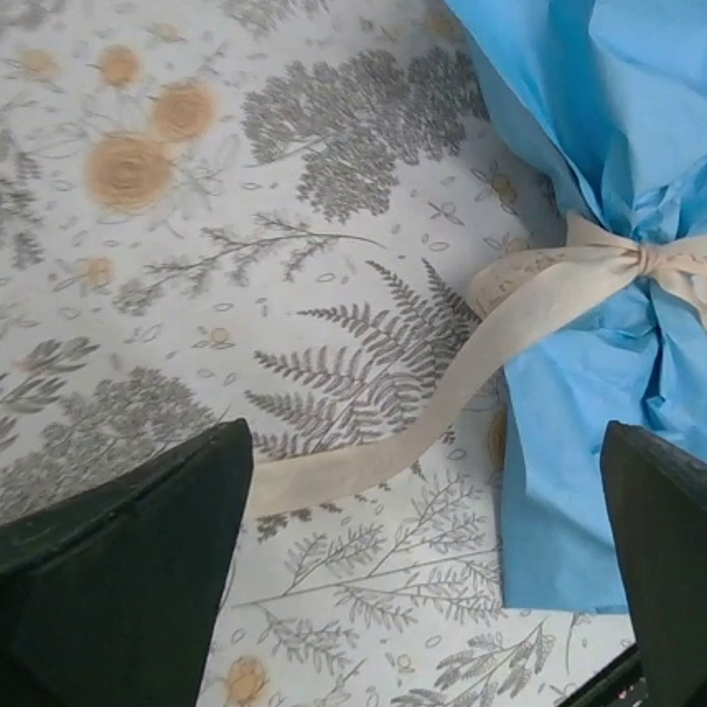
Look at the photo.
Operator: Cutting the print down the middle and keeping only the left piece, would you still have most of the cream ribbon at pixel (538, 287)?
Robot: no
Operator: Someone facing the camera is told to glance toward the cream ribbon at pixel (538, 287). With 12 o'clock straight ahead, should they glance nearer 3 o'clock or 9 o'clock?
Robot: 9 o'clock
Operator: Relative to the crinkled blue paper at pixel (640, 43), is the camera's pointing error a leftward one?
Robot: yes
